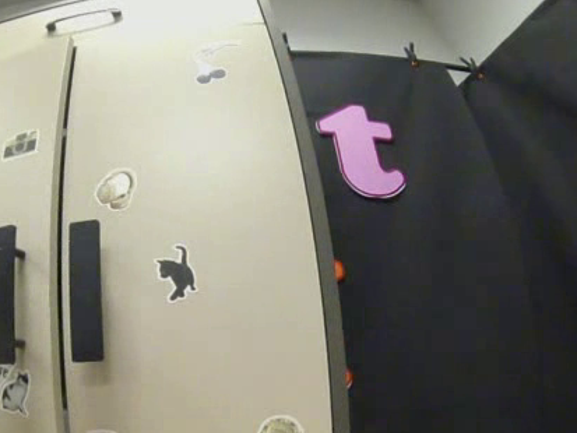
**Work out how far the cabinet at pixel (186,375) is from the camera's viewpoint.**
approx. 37.1 cm

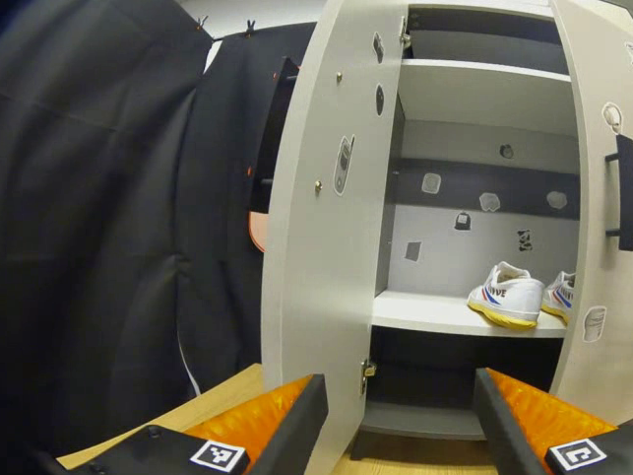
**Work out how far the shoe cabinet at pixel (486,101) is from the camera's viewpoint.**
approx. 50.8 cm

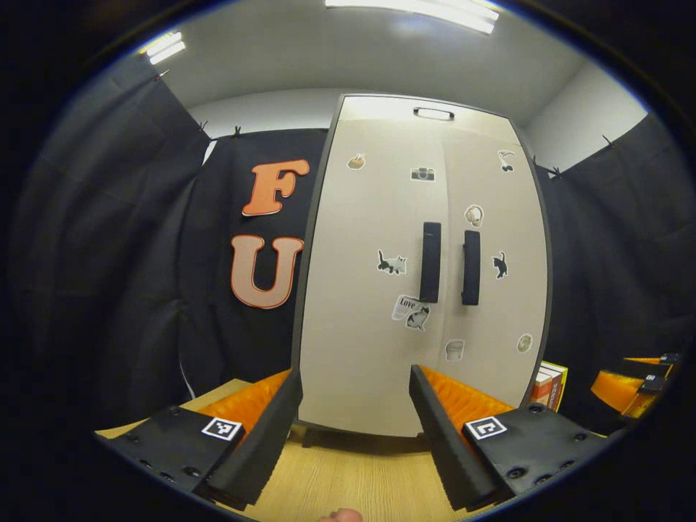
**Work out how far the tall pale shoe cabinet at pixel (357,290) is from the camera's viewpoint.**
approx. 40.6 cm

